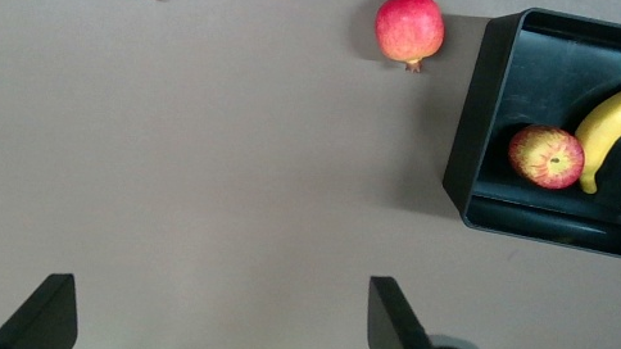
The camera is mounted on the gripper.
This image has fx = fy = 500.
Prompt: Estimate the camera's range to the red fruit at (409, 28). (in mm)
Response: ~538 mm

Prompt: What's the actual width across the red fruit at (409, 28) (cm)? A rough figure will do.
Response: ~8 cm

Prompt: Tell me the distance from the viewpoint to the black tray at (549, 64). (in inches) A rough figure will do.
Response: ~24 in

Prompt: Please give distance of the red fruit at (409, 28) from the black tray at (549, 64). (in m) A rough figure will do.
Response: ~0.21 m

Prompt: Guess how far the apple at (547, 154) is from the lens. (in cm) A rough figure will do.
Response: ~56 cm

